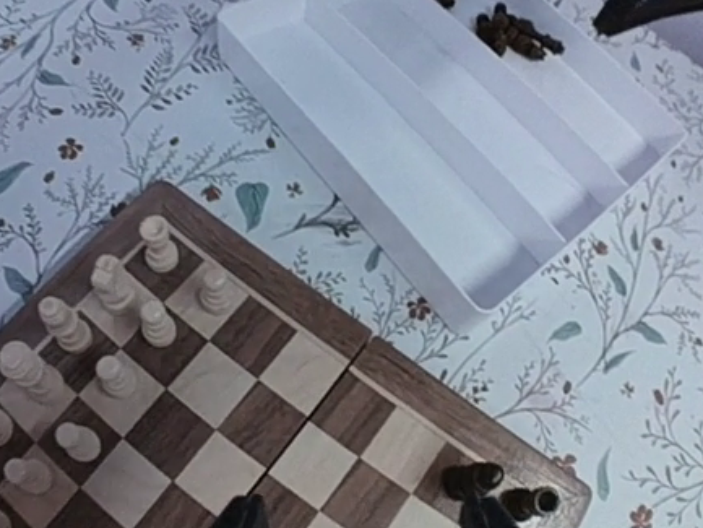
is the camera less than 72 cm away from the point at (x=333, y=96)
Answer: yes
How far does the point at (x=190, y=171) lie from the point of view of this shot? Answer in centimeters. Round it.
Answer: 32 cm
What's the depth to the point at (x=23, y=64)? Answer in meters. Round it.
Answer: 0.34 m
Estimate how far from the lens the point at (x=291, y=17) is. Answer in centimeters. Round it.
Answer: 39 cm
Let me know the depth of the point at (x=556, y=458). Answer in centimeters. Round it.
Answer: 28 cm
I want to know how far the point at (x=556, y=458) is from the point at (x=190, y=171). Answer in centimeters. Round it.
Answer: 27 cm
